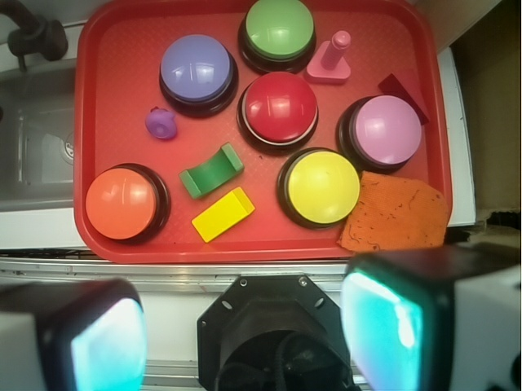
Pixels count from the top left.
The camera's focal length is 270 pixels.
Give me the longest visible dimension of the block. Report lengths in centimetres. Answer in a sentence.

I'd say 6.4 cm.

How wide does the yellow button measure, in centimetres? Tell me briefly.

7.0 cm

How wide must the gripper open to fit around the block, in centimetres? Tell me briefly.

Best guess: 2.9 cm.

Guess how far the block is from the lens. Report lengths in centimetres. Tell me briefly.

About 27.5 cm.

